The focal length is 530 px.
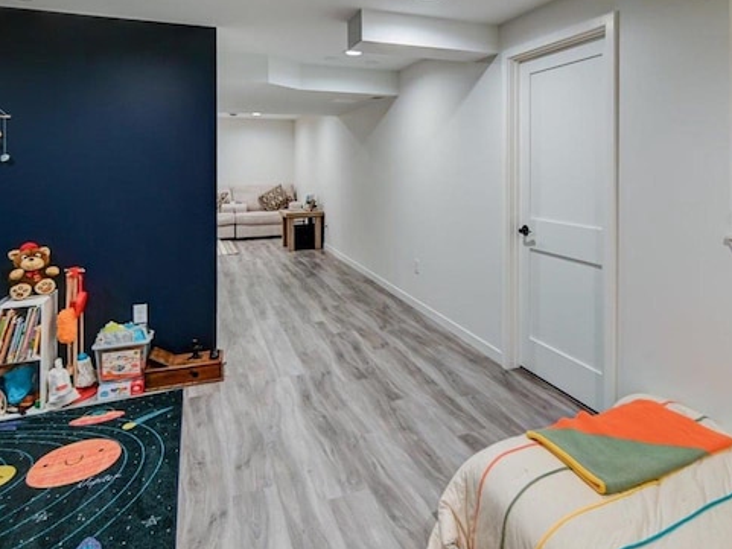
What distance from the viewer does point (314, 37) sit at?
4077mm

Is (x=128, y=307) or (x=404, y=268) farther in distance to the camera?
(x=404, y=268)

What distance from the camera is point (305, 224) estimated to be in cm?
916

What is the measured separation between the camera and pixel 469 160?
413 centimetres

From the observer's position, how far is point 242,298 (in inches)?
234

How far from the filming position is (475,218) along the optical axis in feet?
13.4

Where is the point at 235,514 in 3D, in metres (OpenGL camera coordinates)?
(-0.55, -1.01, -2.20)

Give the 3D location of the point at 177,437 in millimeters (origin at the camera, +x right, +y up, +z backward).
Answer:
(-1014, -879, -2859)

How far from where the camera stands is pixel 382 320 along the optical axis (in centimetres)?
505

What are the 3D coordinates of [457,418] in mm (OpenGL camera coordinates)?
(529, -837, -3005)

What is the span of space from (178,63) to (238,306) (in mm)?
2664

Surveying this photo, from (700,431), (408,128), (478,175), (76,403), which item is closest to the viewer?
(700,431)

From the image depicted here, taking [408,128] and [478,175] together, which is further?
[408,128]

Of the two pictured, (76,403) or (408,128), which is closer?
(76,403)

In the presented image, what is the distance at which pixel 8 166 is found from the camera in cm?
337

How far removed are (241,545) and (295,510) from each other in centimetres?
28

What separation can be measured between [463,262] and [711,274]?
2230 millimetres

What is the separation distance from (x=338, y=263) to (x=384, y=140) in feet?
7.82

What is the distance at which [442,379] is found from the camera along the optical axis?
3593mm

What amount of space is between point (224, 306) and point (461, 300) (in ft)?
8.59

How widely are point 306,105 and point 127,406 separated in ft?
15.1

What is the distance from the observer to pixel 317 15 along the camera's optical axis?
3493 millimetres

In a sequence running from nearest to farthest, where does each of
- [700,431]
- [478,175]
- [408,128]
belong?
[700,431], [478,175], [408,128]
